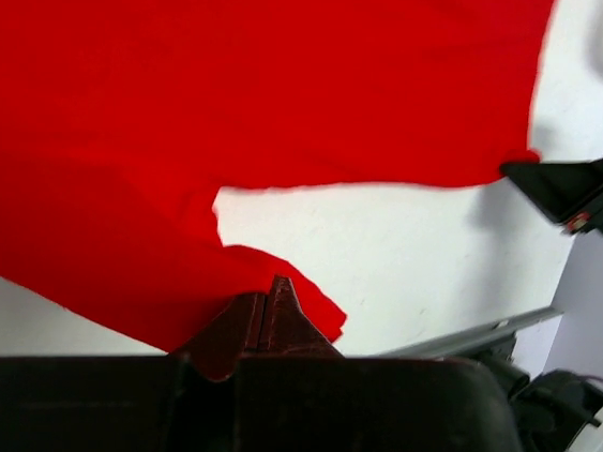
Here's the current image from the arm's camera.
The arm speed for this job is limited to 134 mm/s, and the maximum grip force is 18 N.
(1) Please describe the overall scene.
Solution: A red cloth item that looks like a t-shirt is spread over a white surface. The dark gripper carrying the camera extends in from the bottom edge, and a second black pointed tool touches a corner of the cloth at the right. Part of a grey metallic edge and some black equipment can be seen at the lower right.
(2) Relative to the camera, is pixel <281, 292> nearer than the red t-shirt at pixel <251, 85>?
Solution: Yep.
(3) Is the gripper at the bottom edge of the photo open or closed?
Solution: The gripper appears to be closed, with its fingertips together.
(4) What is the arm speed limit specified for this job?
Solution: The arm speed limit is 134 mm/s.
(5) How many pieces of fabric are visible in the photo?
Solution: One piece
